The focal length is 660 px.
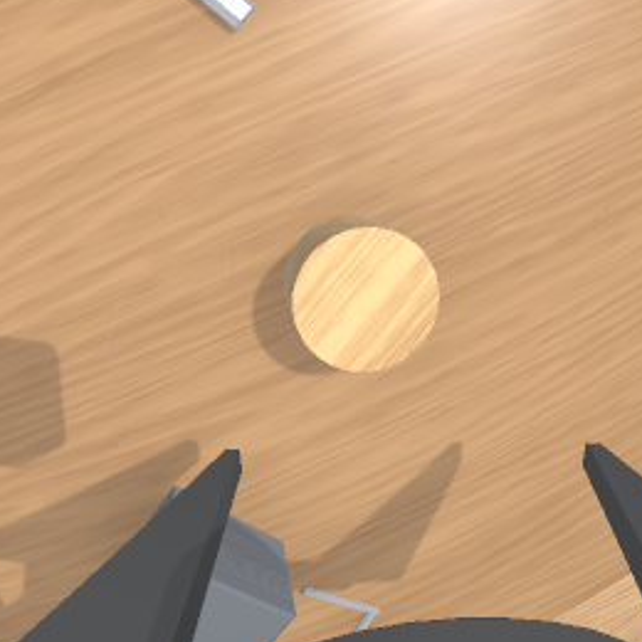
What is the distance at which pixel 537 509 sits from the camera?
233mm

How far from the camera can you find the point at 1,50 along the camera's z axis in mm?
166

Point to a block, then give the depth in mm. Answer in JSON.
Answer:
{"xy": [238, 606], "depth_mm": 177}

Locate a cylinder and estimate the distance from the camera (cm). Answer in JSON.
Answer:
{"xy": [361, 292], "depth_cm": 17.3}

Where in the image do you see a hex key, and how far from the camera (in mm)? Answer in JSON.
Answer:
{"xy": [349, 603], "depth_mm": 229}

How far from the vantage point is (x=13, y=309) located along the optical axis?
0.615ft

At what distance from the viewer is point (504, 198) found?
198mm

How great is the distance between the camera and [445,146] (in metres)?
0.191

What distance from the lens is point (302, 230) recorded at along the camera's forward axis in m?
0.192

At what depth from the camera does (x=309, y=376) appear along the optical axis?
0.205 metres
